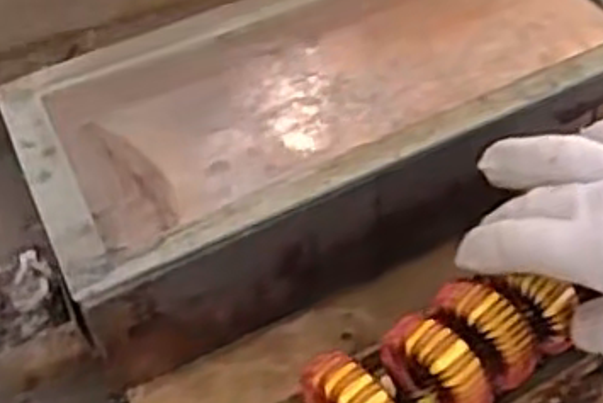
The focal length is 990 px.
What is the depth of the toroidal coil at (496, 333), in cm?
44.2
